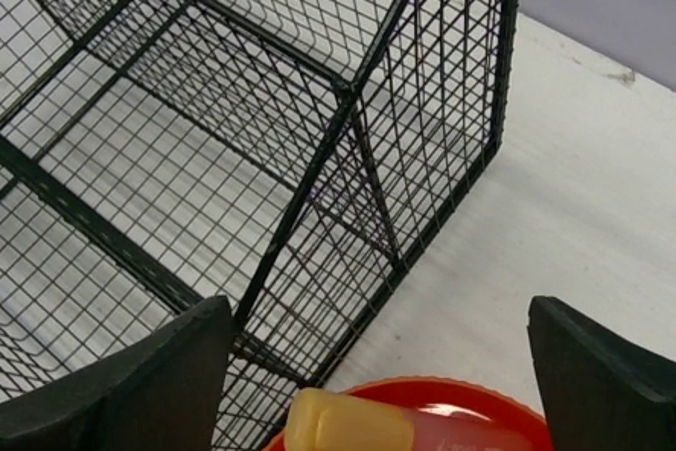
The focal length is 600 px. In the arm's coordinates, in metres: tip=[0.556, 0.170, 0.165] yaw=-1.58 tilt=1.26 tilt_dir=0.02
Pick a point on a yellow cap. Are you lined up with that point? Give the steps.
Yellow cap: pixel (402, 442)
Spot straight below the gripper: (403, 368)
Error right in the picture ≈ 0.000 m
Error up in the picture ≈ -0.027 m
Picture right, in the arm's axes = (cos(yaw), sin(yaw)) = (cos(-1.58), sin(-1.58)) = (-0.009, -1.000)
Picture up, in the arm's axes = (-sin(yaw), cos(yaw)) = (1.000, -0.009)
Move = error right * picture right + error up * picture up = 0.000 * (-0.009, -1.000) + (-0.027) * (1.000, -0.009) = (-0.027, 0.000) m
Goal = tip + move = (0.556, 0.170) + (-0.027, 0.000) = (0.529, 0.170) m
Distance to move = sqrt((-0.027)^2 + 0.000^2) = 0.027 m
Lined up (within 0.02 m)? 0.027 >= 0.02, so no
